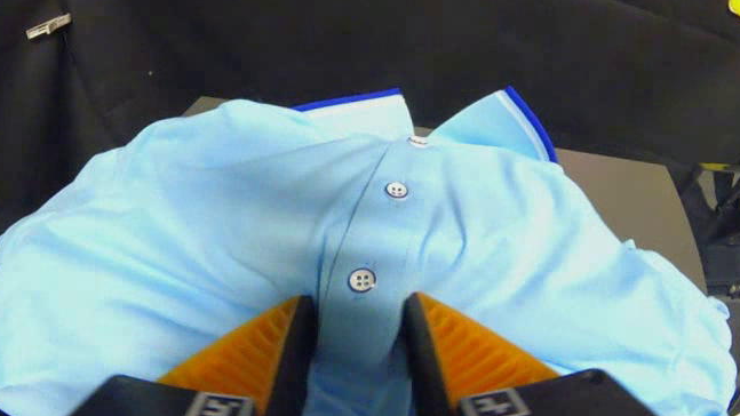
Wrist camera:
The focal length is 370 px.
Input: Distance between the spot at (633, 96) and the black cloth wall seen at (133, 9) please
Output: 1111 mm
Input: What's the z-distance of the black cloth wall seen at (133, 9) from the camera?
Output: 581 mm
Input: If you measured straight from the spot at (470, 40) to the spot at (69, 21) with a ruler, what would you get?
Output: 877 mm
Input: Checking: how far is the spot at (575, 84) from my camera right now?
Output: 633 mm
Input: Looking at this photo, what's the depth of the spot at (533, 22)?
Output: 541 mm
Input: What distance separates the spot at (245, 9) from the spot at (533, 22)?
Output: 541 mm
